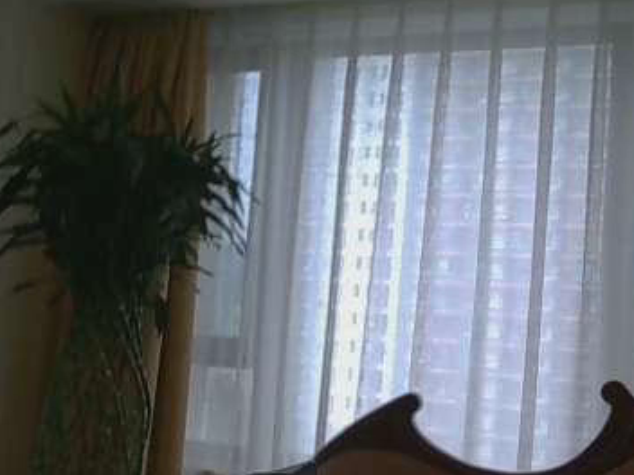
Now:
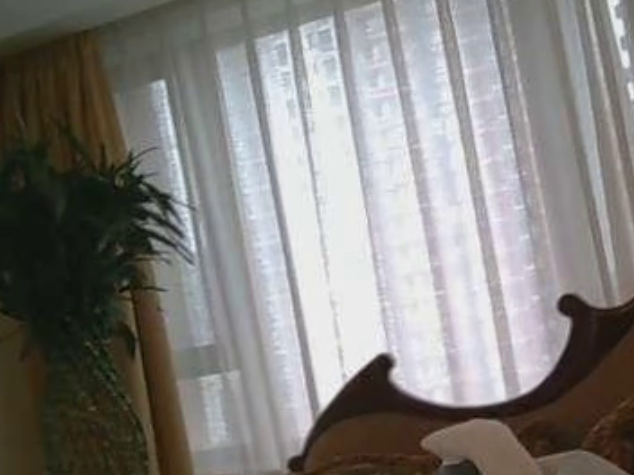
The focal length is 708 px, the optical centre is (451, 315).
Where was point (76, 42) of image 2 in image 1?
[186, 17]
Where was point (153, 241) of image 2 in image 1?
[210, 224]
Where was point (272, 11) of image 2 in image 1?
[382, 34]
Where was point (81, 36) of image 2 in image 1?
[193, 13]
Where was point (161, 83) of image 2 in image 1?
[256, 75]
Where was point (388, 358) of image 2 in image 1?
[416, 399]
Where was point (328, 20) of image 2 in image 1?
[434, 56]
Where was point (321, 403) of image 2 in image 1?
[329, 424]
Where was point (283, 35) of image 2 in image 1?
[387, 59]
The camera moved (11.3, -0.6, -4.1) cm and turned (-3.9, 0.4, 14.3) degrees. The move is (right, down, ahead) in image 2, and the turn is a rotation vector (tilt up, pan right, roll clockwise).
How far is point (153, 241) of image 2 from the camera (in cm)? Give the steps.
Same point in image 1: (210, 224)
Lens distortion: small
Without the rotation = (210, 224) rotated by (3.9, -0.4, -14.3) degrees = (181, 239)
Parallax in x = 181 − 153 = 28 px
Pixels from centre = 181 − 451 = -270 px
Depth = (focal length × move right − pixels from centre × move ahead) / parallax = (708 × 11.3 − (-270) × (-4.1)) / 28 = (8000.4 − 1107) / 28 = 6893.4 / 28 = 246.2 cm
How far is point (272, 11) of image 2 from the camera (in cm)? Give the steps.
Same point in image 1: (382, 34)
Lens distortion: small
Without the rotation = (382, 34) rotated by (3.9, -0.4, -14.3) degrees = (300, 4)
Parallax in x = 300 − 272 = 28 px
Pixels from centre = 300 − 451 = -151 px
Depth = (focal length × move right − pixels from centre × move ahead) / parallax = (708 × 11.3 − (-151) × (-4.1)) / 28 = (8000.4 − 619.1) / 28 = 7381.3 / 28 = 263.6 cm
